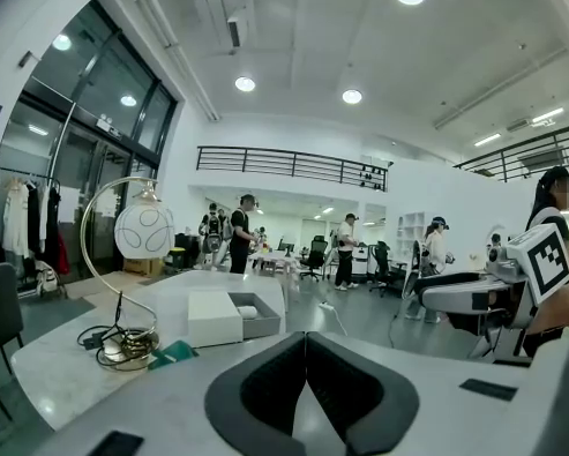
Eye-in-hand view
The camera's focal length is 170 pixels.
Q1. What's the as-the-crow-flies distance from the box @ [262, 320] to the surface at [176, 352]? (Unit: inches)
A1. around 9.6 in

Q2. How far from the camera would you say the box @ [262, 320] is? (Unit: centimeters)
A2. around 44.1 cm

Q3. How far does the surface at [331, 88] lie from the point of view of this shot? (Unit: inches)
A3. around 188.6 in

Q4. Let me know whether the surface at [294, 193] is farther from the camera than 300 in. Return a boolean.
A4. false

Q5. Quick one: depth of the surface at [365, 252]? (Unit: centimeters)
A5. around 435.0 cm

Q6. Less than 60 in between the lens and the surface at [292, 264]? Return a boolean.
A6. false

